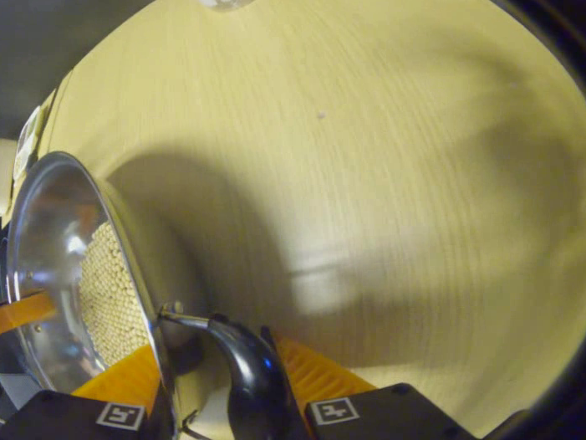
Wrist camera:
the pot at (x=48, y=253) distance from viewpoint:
195 millimetres
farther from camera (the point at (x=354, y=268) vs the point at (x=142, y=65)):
the point at (x=142, y=65)
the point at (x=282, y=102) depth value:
159 millimetres
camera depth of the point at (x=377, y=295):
134 millimetres
